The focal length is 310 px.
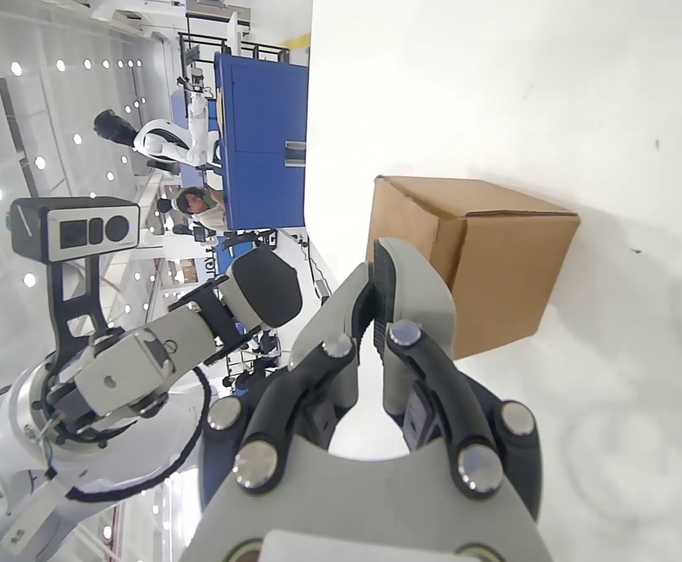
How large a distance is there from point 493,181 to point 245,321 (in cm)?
19.6

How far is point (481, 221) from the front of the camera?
0.123 meters

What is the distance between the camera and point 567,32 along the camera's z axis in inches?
5.35

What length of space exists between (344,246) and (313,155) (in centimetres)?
19.7

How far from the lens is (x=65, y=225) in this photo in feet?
0.562

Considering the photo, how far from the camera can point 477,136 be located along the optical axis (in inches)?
7.87

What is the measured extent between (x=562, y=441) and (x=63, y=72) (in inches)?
263.17

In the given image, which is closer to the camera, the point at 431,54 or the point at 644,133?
the point at 644,133

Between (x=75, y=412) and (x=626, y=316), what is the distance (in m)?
0.253

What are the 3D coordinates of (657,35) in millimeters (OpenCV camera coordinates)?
(134, -103, 104)

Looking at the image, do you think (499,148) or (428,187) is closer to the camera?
(428,187)

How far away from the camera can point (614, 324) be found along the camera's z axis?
0.466 feet

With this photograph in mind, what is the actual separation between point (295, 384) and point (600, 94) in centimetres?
18.6

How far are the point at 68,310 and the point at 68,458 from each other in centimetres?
9.1

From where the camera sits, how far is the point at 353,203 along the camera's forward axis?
39.5 centimetres

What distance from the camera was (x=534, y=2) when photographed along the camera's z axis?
14.7 centimetres

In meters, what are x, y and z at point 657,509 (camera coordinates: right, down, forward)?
(0.153, 0.112, 0.132)

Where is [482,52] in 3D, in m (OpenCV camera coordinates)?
(0.095, -0.153, 0.184)

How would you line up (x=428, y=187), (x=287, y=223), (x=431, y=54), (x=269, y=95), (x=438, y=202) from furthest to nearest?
(x=287, y=223), (x=269, y=95), (x=431, y=54), (x=428, y=187), (x=438, y=202)

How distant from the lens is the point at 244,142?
1040mm

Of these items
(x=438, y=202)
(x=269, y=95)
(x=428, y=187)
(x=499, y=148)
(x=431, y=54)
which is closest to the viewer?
(x=438, y=202)

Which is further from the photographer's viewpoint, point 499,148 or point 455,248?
point 499,148

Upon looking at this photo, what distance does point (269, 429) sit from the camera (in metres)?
0.066
